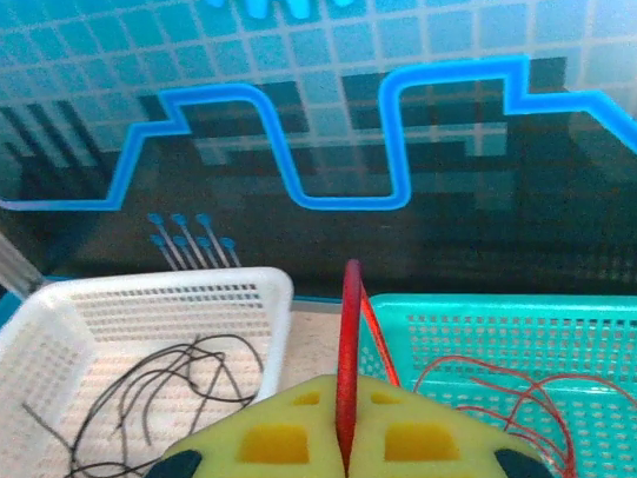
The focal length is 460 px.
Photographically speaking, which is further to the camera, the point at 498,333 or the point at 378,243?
the point at 378,243

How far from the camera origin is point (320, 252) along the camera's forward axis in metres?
0.555

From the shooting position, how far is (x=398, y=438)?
0.071 metres

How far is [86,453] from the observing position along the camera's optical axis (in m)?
0.516

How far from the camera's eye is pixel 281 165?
0.475m

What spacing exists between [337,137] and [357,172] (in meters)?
0.043

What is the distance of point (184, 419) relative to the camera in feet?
1.692

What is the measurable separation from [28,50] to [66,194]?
0.209m

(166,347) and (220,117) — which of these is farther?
(166,347)

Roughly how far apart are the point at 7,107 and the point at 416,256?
19.25 inches

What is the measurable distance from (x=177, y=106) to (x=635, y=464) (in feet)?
1.724

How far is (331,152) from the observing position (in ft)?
1.457

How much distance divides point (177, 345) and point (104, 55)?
0.341 meters

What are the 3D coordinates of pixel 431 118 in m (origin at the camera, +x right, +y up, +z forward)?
(0.097, 0.103, 0.388)

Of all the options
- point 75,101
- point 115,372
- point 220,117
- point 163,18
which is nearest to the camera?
point 163,18

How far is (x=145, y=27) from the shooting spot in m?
0.405

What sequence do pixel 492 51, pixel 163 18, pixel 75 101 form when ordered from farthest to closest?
1. pixel 75 101
2. pixel 163 18
3. pixel 492 51

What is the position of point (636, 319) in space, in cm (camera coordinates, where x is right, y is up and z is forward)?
(26.8, -6.8, 37.4)

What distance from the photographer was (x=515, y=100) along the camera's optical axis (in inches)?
13.99

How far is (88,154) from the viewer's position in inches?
21.50

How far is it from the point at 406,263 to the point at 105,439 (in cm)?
39.0

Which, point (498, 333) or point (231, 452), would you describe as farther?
point (498, 333)

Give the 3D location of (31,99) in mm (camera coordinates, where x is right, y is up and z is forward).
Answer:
(-312, 152, 508)
